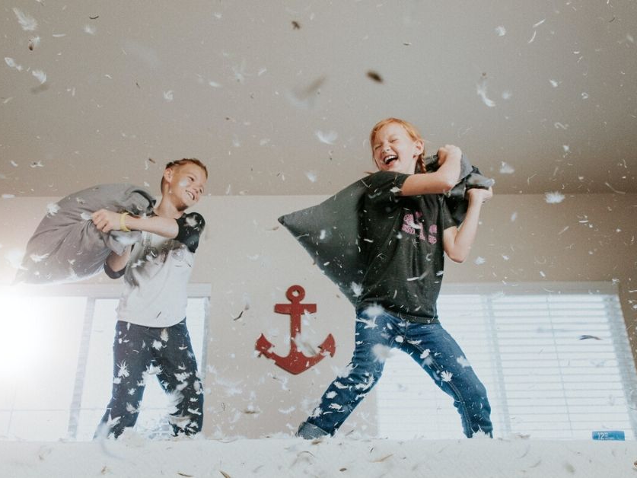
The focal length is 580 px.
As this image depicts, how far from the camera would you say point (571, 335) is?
228 cm

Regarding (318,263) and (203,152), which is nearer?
(318,263)

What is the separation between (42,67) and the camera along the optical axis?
187cm

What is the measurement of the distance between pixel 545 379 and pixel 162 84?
1.73 meters

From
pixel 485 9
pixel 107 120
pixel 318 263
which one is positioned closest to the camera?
pixel 318 263

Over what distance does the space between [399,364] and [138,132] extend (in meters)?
1.26

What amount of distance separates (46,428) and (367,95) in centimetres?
155

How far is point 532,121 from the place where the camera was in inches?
84.8

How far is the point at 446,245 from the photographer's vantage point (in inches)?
54.9

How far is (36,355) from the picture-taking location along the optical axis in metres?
1.98

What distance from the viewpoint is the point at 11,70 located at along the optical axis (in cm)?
187

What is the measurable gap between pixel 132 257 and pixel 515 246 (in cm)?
148

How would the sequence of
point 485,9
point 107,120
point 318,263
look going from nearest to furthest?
point 318,263
point 485,9
point 107,120

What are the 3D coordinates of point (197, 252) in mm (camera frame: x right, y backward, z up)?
(-441, -2117, -49)

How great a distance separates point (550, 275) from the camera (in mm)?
2333

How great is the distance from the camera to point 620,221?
2.43 metres

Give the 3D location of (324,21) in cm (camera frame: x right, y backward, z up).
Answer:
(2, -175, 65)

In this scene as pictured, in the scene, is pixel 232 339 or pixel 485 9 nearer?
pixel 485 9

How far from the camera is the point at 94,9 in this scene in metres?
1.68

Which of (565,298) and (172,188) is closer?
(172,188)

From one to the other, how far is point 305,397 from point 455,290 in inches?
28.7

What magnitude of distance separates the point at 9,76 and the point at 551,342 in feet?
7.01

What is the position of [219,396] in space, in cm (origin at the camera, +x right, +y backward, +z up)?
(-35, -203, -55)
